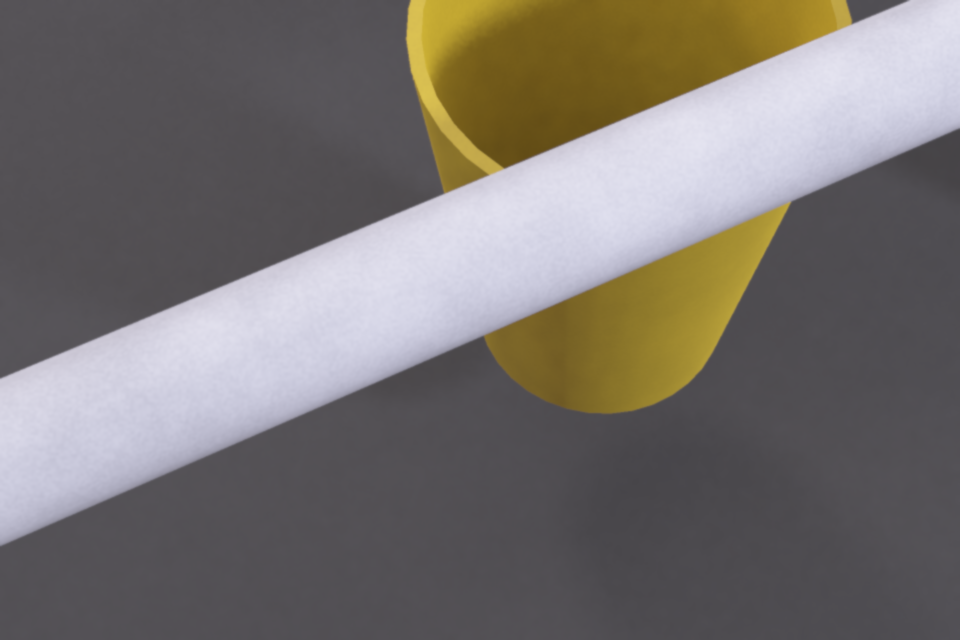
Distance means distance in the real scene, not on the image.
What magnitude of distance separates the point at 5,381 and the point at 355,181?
248 millimetres

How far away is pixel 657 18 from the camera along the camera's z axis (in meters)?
0.419

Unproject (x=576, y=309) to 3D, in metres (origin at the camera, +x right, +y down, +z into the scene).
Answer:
(0.021, -0.002, 0.390)

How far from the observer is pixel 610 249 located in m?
0.314

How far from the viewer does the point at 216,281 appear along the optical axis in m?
0.521

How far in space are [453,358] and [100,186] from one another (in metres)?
0.120

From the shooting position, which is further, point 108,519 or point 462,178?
point 108,519

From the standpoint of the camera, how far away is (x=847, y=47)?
326 millimetres

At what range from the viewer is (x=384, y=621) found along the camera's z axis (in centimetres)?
47.2

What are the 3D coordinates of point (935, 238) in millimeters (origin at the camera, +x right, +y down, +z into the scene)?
(133, -24, 526)

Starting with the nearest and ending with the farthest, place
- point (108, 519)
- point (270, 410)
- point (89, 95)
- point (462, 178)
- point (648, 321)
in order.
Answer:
point (270, 410) < point (462, 178) < point (648, 321) < point (108, 519) < point (89, 95)

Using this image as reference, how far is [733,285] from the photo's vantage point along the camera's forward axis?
39.9cm

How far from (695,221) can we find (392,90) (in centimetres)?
24.8

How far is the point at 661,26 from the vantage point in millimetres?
420

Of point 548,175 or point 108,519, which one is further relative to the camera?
point 108,519

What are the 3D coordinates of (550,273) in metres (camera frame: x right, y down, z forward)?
(0.012, -0.008, 0.311)

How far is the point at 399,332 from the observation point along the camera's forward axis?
0.305 meters

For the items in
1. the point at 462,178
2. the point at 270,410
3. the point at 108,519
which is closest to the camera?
the point at 270,410

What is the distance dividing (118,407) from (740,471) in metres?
0.238

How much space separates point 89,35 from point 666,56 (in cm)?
21.6

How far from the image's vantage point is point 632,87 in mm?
439

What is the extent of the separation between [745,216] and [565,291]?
0.121ft

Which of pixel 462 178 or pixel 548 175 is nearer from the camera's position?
pixel 548 175
